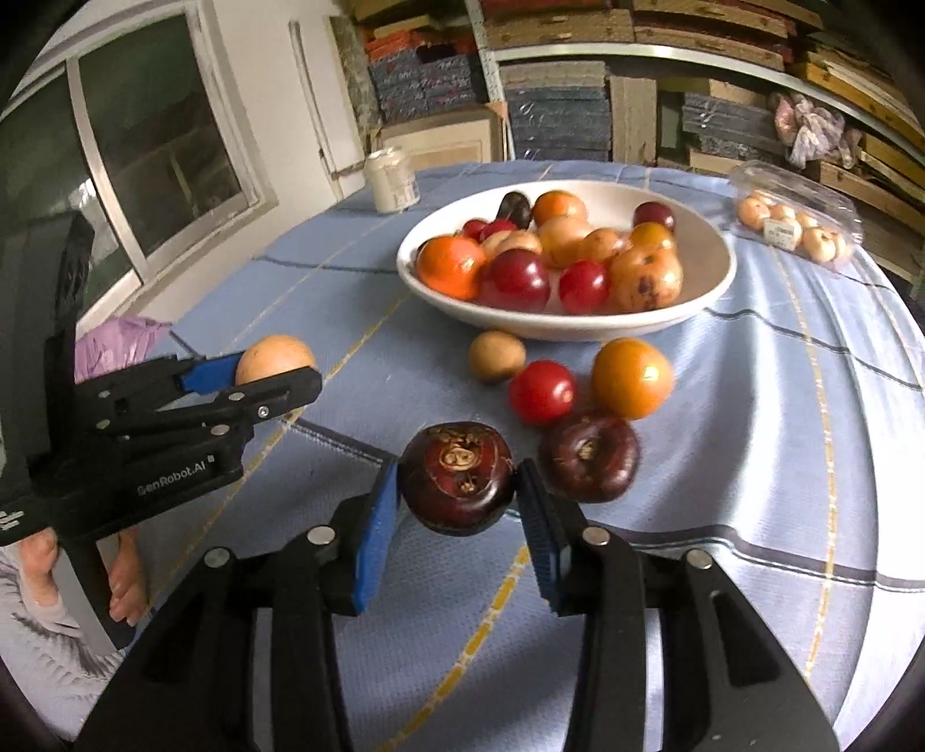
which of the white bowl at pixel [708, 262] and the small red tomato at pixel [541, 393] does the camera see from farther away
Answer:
That would be the white bowl.
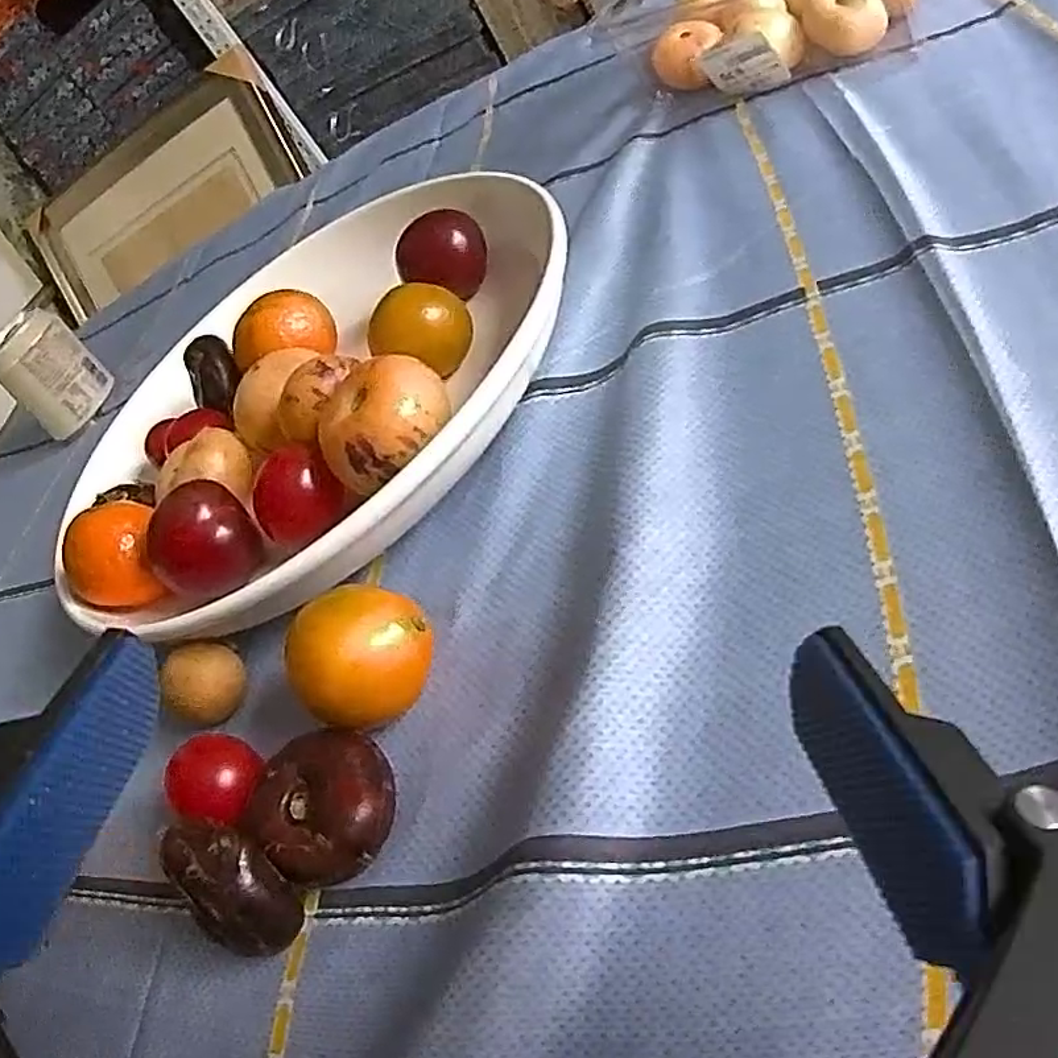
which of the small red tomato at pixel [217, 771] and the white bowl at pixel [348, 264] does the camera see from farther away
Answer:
That would be the white bowl.
